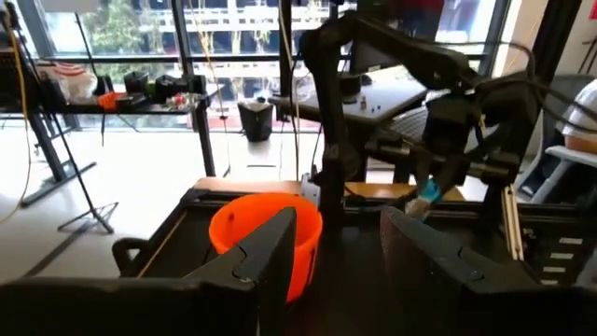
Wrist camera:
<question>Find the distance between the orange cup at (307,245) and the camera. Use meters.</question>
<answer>0.43 m</answer>
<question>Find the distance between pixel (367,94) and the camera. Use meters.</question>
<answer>1.16 m</answer>
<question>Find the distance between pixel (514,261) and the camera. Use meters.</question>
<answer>0.58 m</answer>
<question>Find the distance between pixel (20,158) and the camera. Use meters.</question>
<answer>2.96 m</answer>
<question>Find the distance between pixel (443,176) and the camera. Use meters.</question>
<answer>0.39 m</answer>
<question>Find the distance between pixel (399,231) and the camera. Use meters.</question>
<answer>0.08 m</answer>
